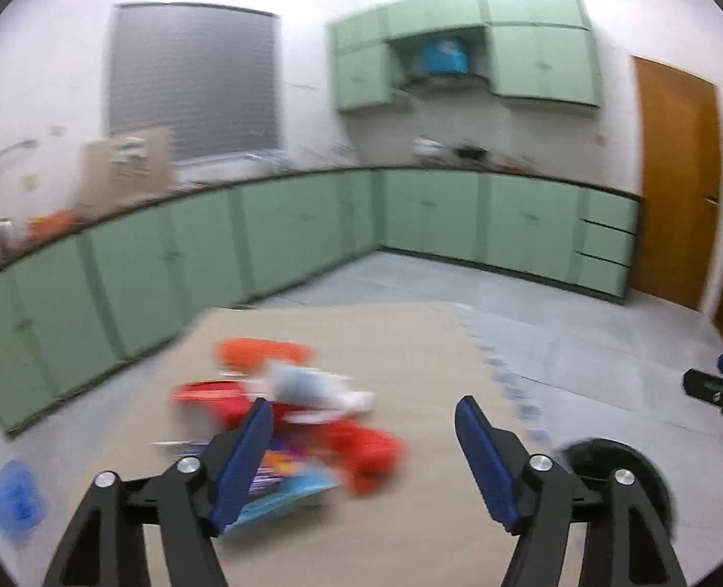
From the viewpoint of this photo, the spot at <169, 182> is 1.44 m away.
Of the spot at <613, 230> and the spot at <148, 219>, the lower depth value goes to the spot at <148, 219>.
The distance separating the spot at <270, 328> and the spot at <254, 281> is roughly 1.35 m.
